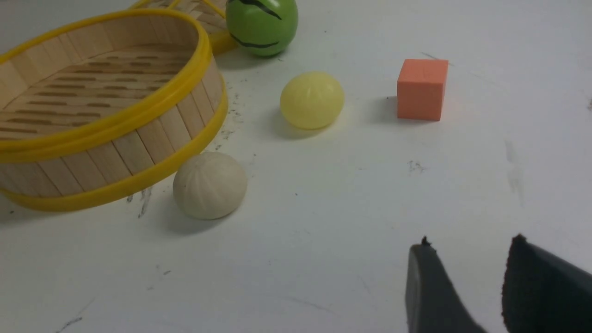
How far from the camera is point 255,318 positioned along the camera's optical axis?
0.814 ft

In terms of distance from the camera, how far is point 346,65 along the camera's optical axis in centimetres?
42.2

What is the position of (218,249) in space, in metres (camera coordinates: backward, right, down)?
(-0.289, -0.059, 0.052)

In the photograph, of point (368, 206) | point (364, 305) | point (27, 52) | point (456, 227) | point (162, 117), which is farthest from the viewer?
point (27, 52)

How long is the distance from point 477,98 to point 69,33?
40.7 cm

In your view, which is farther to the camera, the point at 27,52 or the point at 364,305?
the point at 27,52

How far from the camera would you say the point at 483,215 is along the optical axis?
271 millimetres

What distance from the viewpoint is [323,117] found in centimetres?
34.5

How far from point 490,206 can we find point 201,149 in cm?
23.3

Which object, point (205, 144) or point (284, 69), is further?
point (284, 69)

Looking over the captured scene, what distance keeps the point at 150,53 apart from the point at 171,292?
281mm

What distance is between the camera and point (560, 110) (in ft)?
1.068

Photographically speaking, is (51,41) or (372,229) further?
(51,41)

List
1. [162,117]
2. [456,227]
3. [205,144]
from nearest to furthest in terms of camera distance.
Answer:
[456,227] < [162,117] < [205,144]

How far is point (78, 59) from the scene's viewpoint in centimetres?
45.6

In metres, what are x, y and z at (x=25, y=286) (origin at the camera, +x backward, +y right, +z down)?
(-0.296, -0.197, 0.079)

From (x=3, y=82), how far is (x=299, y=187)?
0.313 meters

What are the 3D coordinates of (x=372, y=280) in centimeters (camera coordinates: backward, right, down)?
(-25.3, 4.0, 6.4)

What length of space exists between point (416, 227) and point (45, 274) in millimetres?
262

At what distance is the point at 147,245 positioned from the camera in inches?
11.91

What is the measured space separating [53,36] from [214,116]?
0.207 meters

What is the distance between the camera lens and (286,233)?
0.946ft

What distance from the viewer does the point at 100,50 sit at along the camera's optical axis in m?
0.461
